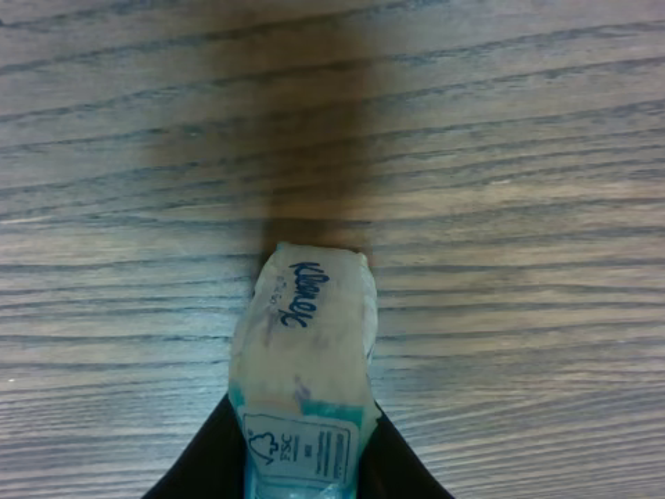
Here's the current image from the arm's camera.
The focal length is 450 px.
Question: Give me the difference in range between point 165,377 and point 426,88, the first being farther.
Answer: 1.2 inches

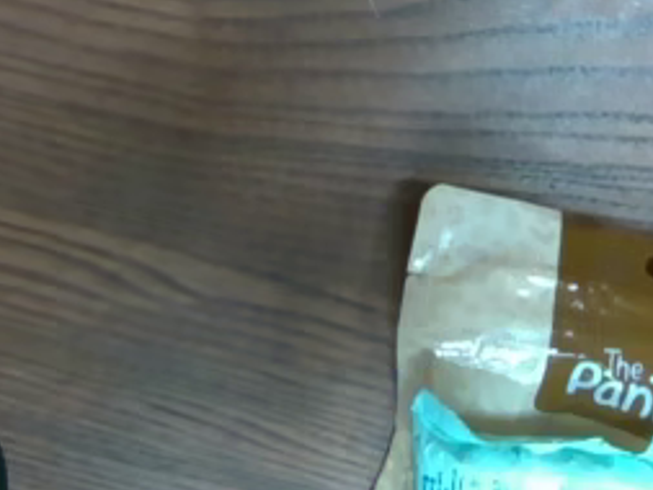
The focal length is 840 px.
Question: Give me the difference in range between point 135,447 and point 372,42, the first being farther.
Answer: 1.6 inches

